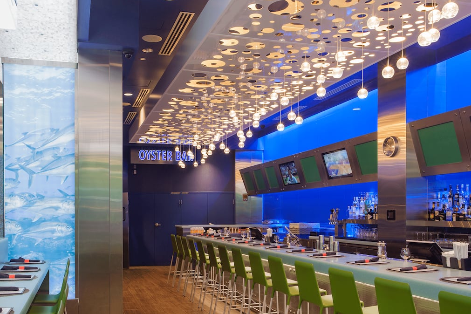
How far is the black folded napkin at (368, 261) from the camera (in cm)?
453.5
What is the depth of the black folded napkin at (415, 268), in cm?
385.0
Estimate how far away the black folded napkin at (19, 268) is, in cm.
429.3
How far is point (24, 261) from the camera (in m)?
4.81
